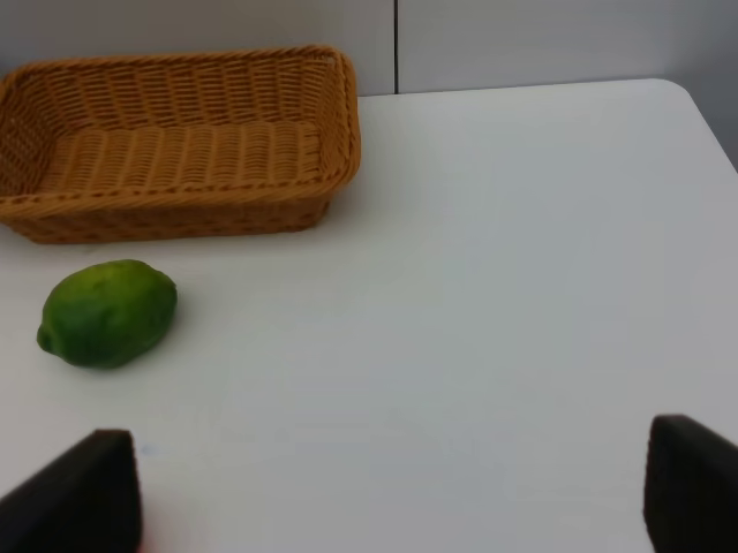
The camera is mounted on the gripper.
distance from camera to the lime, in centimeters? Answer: 43 cm.
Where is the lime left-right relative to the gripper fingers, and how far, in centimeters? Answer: 16 cm to the left.
